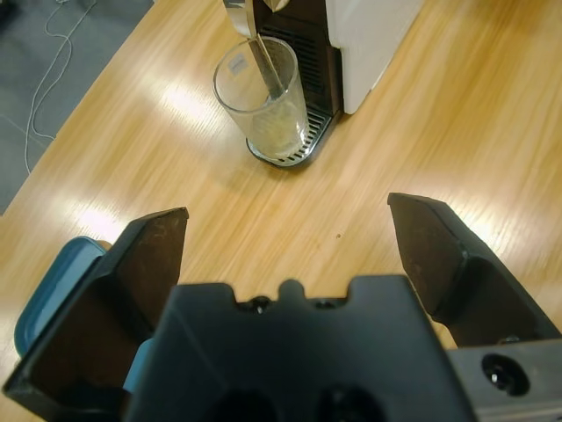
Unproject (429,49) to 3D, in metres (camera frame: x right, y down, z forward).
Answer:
(0.165, -0.206, 0.298)

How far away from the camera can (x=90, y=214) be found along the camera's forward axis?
0.36 metres

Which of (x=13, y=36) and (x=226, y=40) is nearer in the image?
(x=226, y=40)

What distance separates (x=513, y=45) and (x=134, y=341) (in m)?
0.43

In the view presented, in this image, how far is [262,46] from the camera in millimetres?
213

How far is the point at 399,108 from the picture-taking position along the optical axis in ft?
0.95

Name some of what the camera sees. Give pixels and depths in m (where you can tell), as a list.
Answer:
- white coffee machine (373, 36): 0.236 m
- clear glass tumbler (264, 98)
- drip tray (299, 157): 0.281 m
- little pale yellow coffee (277, 135): 0.249 m
- teal tray (48, 294): 0.338 m

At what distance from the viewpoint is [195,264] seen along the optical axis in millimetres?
303

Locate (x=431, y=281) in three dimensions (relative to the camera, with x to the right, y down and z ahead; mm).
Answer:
(49, 18, 88)

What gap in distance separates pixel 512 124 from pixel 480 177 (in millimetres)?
66

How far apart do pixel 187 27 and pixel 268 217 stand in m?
0.34

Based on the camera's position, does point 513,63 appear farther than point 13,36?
No

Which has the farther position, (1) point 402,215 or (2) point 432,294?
(1) point 402,215

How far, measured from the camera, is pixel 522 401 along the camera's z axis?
0.136 ft

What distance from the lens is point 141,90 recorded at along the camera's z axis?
1.288 ft

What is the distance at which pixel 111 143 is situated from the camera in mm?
381

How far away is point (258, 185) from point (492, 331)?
0.27 metres

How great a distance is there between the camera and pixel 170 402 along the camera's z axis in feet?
0.13
